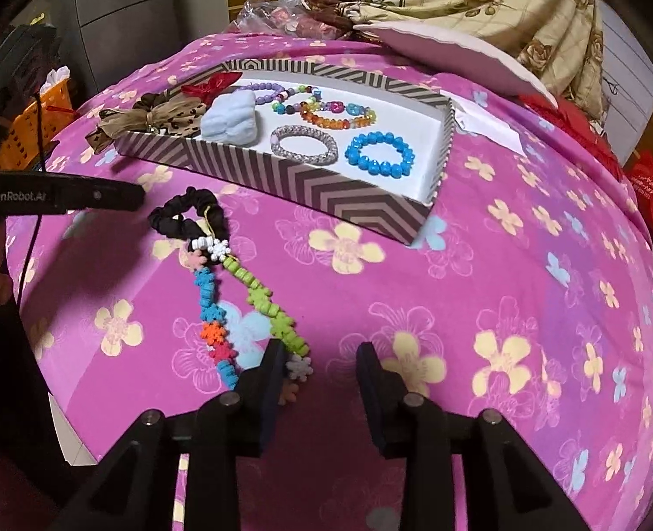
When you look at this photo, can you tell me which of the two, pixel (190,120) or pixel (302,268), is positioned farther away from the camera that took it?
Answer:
pixel (190,120)
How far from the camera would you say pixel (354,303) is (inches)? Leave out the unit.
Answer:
5.7
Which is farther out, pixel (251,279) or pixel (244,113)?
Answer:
pixel (244,113)
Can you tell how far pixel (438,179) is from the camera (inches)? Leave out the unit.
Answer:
5.8
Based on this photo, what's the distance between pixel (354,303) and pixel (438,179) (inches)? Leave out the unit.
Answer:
3.6
